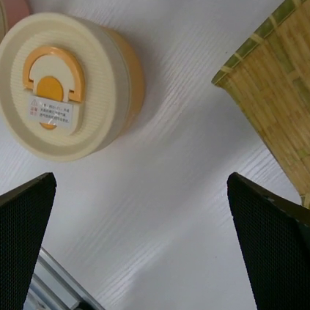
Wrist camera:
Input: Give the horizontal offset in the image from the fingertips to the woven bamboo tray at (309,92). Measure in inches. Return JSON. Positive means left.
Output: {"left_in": -4.7}
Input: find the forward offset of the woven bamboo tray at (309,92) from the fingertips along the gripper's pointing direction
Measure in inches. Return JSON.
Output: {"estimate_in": 3.0}
